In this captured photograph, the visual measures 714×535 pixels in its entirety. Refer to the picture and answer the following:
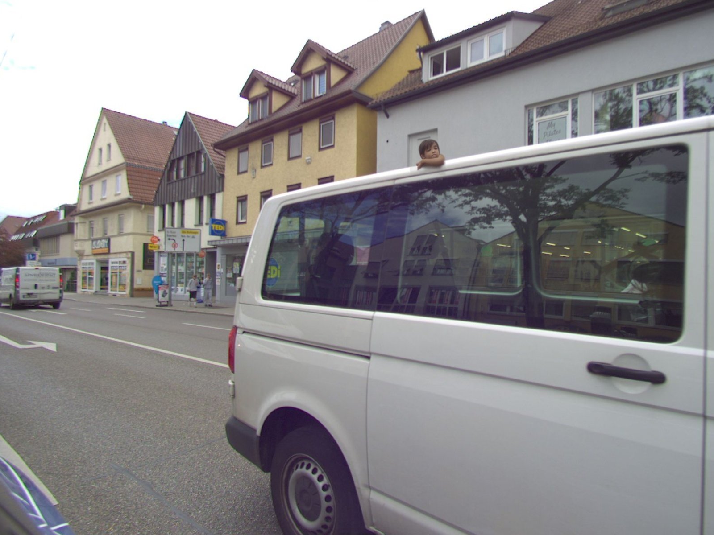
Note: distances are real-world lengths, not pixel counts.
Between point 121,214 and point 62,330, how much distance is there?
2590 cm

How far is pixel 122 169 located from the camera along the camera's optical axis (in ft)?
116

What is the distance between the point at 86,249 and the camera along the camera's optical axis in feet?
135

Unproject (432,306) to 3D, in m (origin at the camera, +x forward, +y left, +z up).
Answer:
(3.87, -0.66, -0.33)

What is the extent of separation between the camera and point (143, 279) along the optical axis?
34.7m

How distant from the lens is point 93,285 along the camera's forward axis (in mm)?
39421

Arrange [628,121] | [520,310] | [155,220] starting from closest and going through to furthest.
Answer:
[628,121] → [520,310] → [155,220]

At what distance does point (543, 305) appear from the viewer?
3.14 metres

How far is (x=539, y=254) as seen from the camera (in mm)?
1410

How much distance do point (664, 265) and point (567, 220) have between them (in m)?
0.38

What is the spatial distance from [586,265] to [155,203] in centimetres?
3339

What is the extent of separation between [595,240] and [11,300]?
1002 inches

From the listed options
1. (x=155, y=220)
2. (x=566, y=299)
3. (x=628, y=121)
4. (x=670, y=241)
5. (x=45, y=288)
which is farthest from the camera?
(x=155, y=220)

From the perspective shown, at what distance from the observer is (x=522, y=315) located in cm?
322

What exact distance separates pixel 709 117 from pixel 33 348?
11.5 metres

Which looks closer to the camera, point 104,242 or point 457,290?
point 457,290

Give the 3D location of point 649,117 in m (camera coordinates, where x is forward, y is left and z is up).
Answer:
(1.20, -0.82, 0.41)

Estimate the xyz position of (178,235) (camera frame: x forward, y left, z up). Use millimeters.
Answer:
(23525, 9184, 1629)

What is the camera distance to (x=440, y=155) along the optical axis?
1635mm

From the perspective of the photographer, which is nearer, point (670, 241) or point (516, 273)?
point (670, 241)

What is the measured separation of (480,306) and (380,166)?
194 centimetres

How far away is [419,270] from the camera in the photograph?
183cm

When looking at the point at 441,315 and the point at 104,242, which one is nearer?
the point at 441,315
